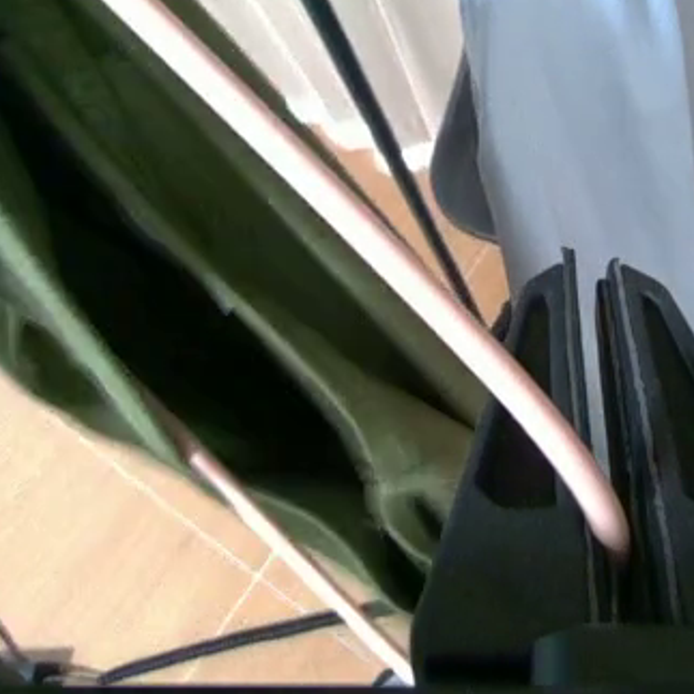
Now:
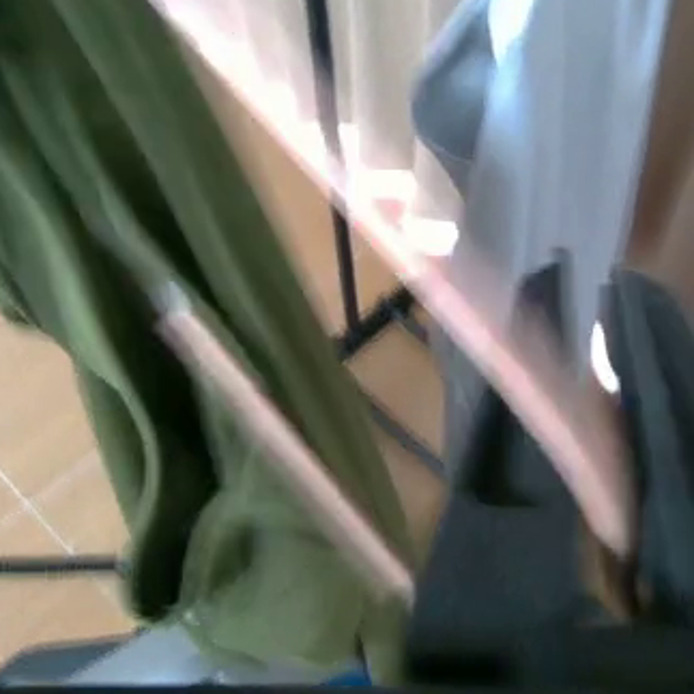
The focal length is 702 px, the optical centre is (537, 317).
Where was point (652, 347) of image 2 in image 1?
on the gripper
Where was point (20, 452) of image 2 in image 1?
[237, 531]
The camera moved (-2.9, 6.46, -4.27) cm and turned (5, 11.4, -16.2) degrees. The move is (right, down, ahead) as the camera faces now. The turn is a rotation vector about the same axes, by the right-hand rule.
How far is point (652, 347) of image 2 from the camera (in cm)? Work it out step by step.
Match in image 1: it moves with the camera, so can't triangulate
Depth ≈ 11.0 cm
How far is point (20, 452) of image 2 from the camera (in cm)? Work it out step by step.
Match in image 1: (237, 531)
Lens distortion: small
Corrected for the turn = (237, 531) rotated by (-5, -11.4, 16.2) degrees = (-24, 502)
Disparity in y = 502 - 452 = 50 px
Pixels from centre = 502 - 317 = 185 px
Depth = (focal length × move down - pixels from centre × move ahead) / disparity = (702 × 6.46 - 185 × (-4.27)) / 50 = (4534.92 - (-789.95)) / 50 = 5324.87 / 50 = 106.5 cm
